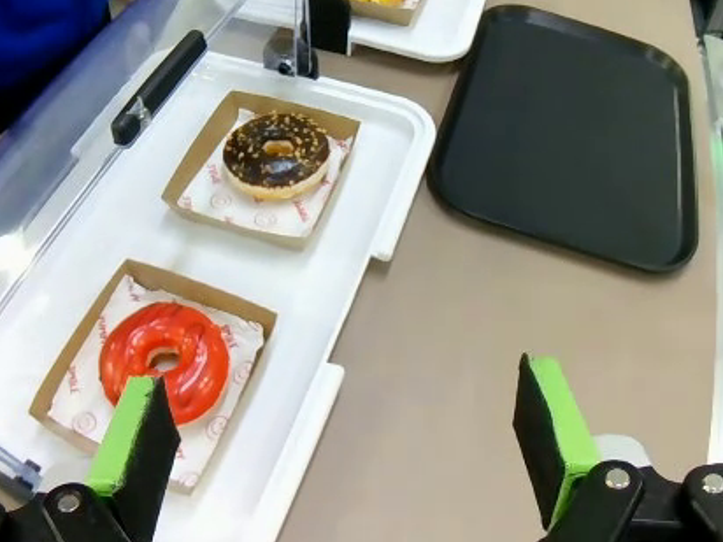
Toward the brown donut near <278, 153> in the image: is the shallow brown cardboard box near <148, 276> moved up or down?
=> up
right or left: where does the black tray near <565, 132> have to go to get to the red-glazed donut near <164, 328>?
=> left
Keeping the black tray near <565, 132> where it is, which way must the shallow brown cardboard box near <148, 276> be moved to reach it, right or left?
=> right
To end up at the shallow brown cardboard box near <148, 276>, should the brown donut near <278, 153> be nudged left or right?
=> left
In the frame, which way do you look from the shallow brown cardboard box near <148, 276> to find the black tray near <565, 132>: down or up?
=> up
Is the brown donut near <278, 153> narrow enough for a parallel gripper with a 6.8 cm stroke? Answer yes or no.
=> no
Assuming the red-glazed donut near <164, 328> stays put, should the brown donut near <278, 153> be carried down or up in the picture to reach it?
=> down
